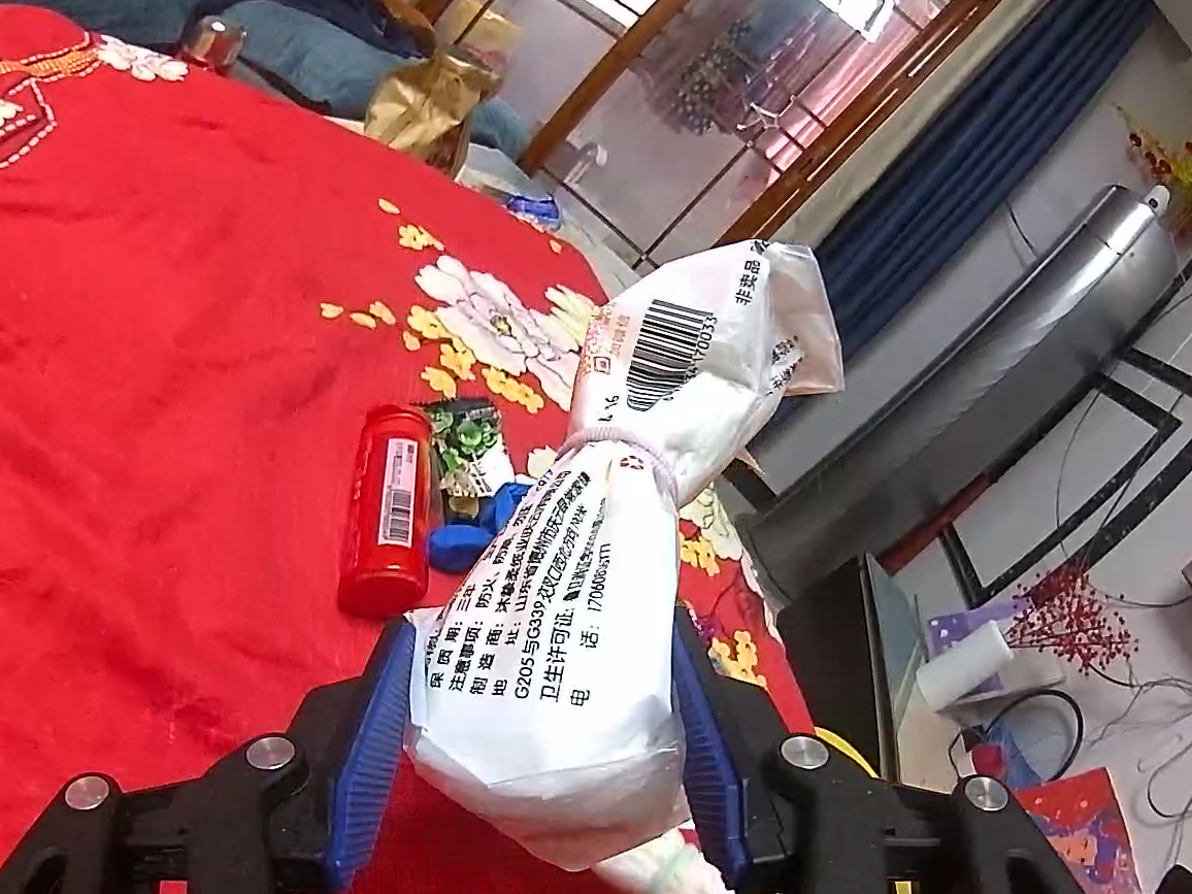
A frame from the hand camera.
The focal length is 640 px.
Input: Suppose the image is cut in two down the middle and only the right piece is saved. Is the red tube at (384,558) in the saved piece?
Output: no
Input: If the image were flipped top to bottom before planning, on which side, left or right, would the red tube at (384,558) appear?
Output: left
